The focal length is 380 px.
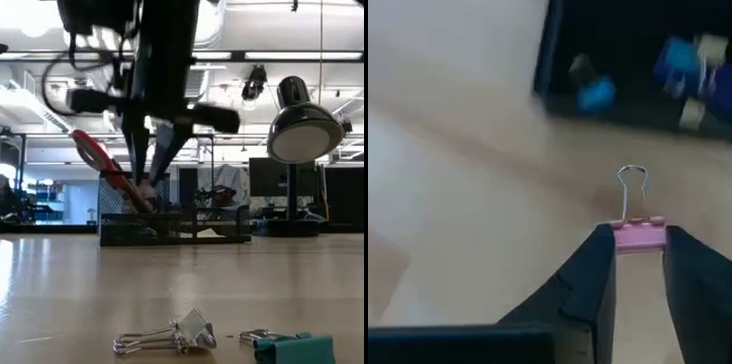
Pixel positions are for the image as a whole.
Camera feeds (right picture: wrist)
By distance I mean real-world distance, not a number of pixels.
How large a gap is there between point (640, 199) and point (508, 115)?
0.079 metres

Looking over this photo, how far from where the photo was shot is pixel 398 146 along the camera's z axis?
205 mm

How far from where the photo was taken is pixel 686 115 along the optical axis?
178 mm

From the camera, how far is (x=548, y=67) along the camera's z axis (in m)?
0.177

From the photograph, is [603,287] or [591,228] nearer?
[603,287]

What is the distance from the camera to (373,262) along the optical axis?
0.201 metres

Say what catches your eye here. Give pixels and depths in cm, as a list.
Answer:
- pink binder clip (638, 235): 10.8 cm

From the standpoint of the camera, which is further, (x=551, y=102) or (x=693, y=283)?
(x=551, y=102)

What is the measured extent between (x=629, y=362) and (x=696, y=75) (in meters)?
0.143

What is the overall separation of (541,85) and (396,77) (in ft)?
0.264

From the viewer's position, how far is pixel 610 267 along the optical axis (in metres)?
0.077

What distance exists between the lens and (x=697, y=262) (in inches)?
3.06

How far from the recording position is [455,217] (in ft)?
0.648

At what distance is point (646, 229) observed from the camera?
4.30 inches

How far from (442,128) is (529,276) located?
0.087 metres

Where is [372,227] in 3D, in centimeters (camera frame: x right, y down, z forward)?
(-8.6, 2.2, 20.3)

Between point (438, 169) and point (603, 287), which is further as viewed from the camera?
point (438, 169)

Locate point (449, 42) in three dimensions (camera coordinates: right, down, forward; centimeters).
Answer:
(-5.1, -7.2, 20.6)
